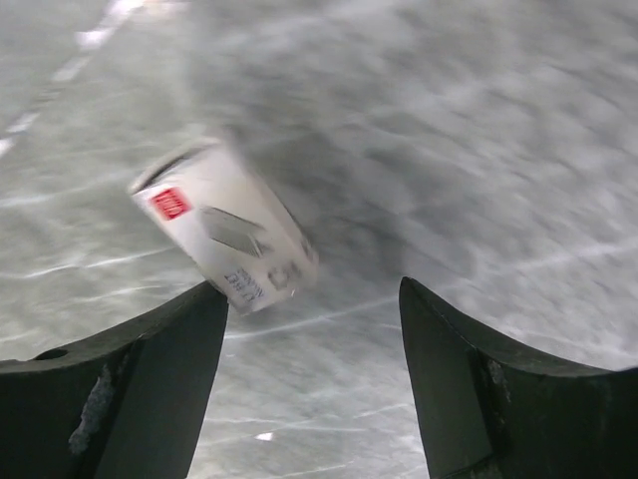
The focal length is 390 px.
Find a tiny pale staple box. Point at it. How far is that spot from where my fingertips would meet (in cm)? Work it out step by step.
Where the fingertips would meet: pixel (312, 286), depth ~ 14.9 cm
Tiny pale staple box: pixel (202, 194), depth ~ 10.7 cm
Forward = object depth - fingertip depth = 10.7 - 14.9 = -4.2 cm
Right of the fingertips ~ -2.8 cm
Down from the fingertips ~ -3.0 cm
Straight-line distance = sqrt(forward**2 + right**2 + down**2) = sqrt((-4.2)**2 + (-2.8)**2 + (-3.0)**2) = 5.9 cm
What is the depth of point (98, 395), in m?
0.065
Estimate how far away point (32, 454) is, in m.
0.056
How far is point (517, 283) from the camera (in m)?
0.159
